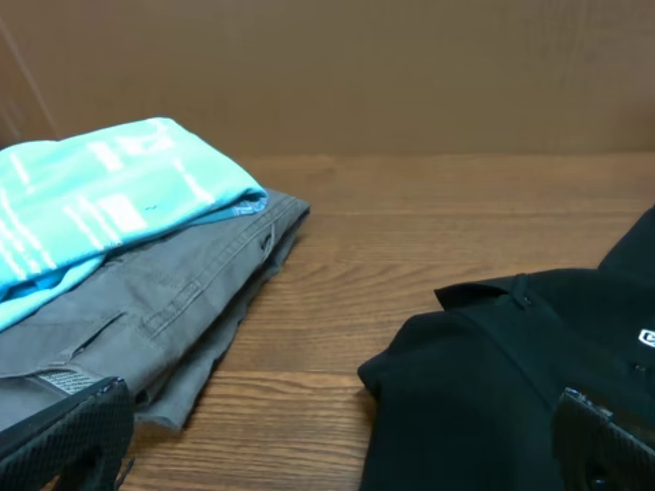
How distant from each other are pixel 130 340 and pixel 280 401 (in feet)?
0.331

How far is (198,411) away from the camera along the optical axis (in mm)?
282

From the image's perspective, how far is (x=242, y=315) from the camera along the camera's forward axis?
0.345m

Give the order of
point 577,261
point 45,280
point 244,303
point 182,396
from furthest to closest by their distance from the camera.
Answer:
point 577,261, point 244,303, point 45,280, point 182,396

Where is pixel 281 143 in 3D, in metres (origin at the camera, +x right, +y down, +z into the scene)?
(-0.062, -0.138, 0.605)

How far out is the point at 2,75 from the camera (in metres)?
0.581

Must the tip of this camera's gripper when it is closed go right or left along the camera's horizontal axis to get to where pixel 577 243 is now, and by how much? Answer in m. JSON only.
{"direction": "right", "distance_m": 0.234}

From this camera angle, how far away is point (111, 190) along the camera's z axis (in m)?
0.342

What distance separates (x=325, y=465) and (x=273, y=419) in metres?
0.045

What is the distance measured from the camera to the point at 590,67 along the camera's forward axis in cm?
51.3

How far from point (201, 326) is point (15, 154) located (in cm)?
22.4

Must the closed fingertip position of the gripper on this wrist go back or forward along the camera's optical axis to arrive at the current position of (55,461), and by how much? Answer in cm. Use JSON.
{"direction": "back", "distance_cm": 2.2}

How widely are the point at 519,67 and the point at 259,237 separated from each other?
391 millimetres

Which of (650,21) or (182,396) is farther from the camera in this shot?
(650,21)

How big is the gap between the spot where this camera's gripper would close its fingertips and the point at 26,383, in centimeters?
20.8

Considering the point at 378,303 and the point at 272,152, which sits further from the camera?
the point at 272,152

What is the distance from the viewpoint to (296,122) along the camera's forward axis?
1.921 feet

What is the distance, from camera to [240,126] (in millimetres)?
595

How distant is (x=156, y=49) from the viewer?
0.545 metres

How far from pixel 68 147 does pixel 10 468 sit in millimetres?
377

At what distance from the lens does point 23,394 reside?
0.229 metres

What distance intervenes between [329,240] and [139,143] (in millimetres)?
192

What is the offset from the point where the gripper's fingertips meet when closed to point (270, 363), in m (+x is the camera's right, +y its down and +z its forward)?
(-0.043, 0.049, 0.216)

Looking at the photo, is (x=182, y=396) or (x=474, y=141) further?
(x=474, y=141)

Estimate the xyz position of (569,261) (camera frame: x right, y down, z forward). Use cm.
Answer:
(21.6, 1.4, 38.5)

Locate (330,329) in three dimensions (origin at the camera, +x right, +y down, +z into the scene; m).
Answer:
(0.003, 0.063, 0.335)

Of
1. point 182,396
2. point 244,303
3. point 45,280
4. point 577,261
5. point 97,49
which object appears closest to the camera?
point 182,396
